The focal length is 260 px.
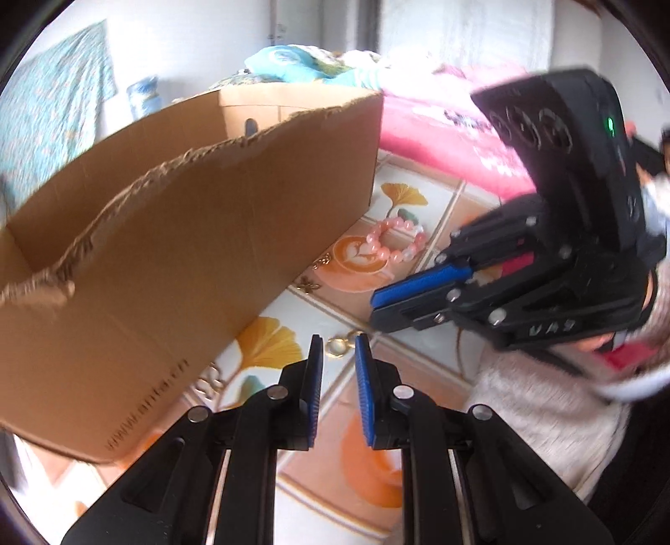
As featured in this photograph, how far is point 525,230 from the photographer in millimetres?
110

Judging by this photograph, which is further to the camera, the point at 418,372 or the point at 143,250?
the point at 418,372

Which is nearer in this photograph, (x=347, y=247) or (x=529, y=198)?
(x=529, y=198)

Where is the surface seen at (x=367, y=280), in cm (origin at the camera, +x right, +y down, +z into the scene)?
(2.2, -0.2, 17.9)

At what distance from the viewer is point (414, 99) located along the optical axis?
0.52 metres

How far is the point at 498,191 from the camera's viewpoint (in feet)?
0.86

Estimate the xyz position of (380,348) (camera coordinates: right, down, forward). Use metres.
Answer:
(0.026, 0.038, 0.146)

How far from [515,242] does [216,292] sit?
0.520 feet

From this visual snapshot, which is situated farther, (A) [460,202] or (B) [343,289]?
(A) [460,202]

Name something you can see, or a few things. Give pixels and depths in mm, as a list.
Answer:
- patterned cloth (318, 319): 159 mm

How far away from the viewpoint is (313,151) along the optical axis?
0.12 metres

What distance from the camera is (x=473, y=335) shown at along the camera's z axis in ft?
0.50

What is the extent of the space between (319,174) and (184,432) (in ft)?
0.46

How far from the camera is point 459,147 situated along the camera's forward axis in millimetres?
307

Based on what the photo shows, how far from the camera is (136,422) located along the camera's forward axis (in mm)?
90

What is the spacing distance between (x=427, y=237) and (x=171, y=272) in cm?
19.3

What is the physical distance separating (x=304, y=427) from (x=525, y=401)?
0.16 meters

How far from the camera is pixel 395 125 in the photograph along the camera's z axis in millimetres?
343
